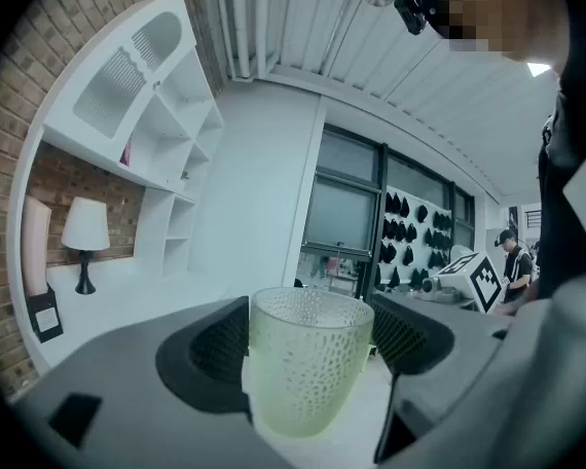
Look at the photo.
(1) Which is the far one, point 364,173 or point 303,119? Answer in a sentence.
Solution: Point 364,173 is farther.
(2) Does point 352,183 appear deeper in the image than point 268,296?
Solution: Yes
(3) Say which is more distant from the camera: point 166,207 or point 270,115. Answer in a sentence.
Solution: Point 270,115 lies farther out.
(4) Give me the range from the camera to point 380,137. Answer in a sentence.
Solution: The camera is 5.2 feet from point 380,137.
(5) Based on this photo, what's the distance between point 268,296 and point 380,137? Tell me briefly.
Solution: approx 7.5 feet
